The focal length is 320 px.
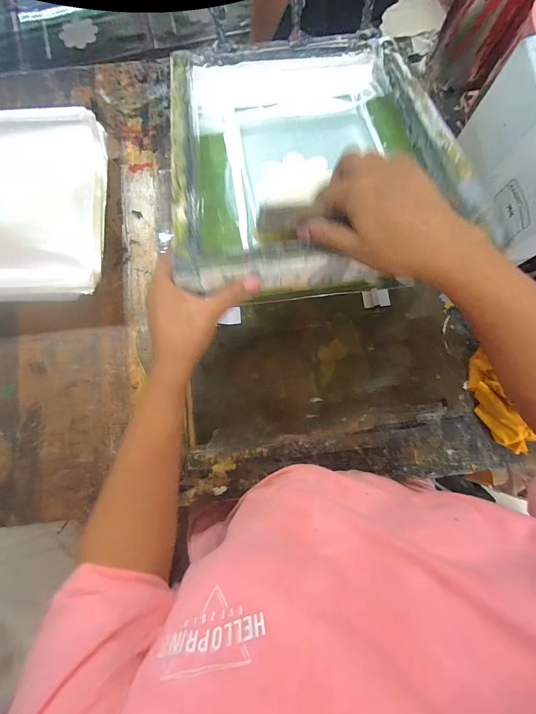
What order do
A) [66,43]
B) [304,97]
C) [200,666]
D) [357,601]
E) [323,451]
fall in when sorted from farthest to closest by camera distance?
[66,43] > [304,97] > [323,451] > [357,601] > [200,666]

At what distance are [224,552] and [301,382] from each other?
38.6 cm

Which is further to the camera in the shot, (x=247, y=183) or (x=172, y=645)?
(x=247, y=183)

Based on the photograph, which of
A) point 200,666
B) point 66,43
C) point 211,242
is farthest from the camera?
point 66,43

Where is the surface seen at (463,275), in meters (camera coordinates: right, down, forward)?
(0.149, -0.062, 0.241)

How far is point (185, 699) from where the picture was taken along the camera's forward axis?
0.171 meters

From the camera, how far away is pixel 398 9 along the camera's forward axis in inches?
68.75

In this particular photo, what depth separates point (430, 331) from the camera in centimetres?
46.8

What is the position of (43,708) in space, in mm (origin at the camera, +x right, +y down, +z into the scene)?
(-140, 218, 196)

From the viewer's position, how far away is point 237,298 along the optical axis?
334 millimetres

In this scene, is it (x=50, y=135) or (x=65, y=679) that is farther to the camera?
(x=50, y=135)

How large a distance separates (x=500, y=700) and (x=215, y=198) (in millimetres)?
492

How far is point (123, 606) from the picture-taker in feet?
0.841

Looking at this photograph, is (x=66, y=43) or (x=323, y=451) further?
(x=66, y=43)

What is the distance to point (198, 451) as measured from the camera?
449 mm

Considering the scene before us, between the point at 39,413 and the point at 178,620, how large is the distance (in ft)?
1.227

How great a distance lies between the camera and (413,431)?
454 millimetres

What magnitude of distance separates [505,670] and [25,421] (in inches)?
21.99

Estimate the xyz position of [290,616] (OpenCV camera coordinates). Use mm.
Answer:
(15, 168, 204)

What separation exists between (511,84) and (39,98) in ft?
2.332

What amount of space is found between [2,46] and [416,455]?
5.227ft

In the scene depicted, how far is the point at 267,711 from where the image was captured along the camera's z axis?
0.526 ft

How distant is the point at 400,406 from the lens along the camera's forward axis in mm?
461
